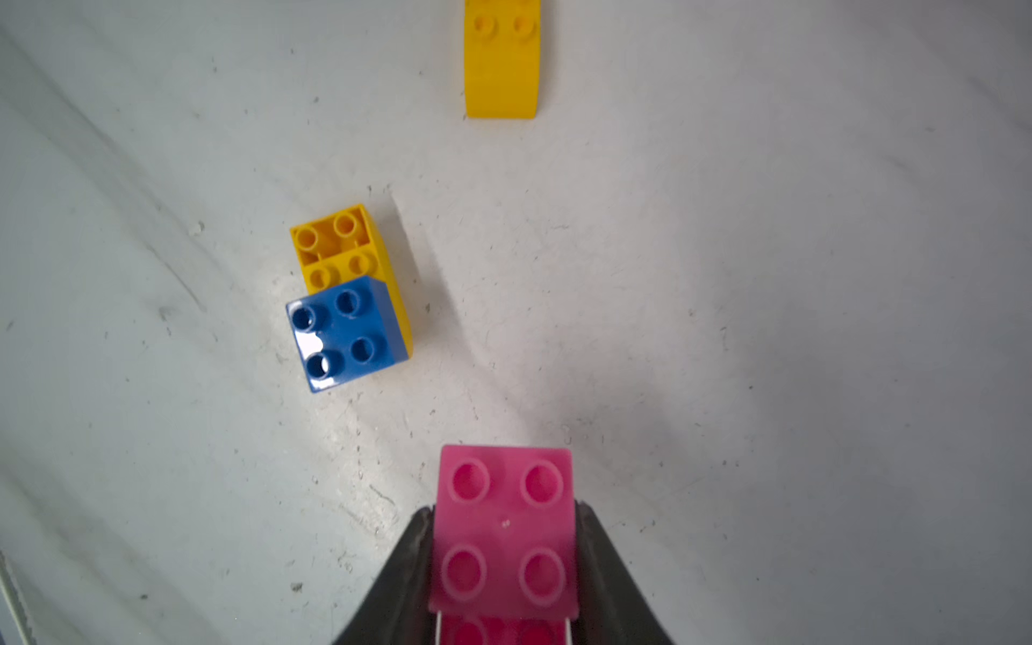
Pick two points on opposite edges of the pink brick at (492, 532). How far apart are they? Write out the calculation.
Actual size ≈ 3.2 cm
Edge pixels: (433, 530), (575, 535)
Size in the image = √((575 - 433)² + (535 - 530)²) = 142 px
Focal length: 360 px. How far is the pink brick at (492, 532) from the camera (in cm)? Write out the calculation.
Depth = focal length · actual size / size in the image = 360 · 3.2 / 142 = 8.1 cm
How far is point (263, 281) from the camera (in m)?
0.166
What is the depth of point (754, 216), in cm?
17.1
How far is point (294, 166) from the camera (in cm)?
16.7
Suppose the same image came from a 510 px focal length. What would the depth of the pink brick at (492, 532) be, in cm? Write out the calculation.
Depth = focal length · actual size / size in the image = 510 · 3.2 / 142 = 11.5 cm
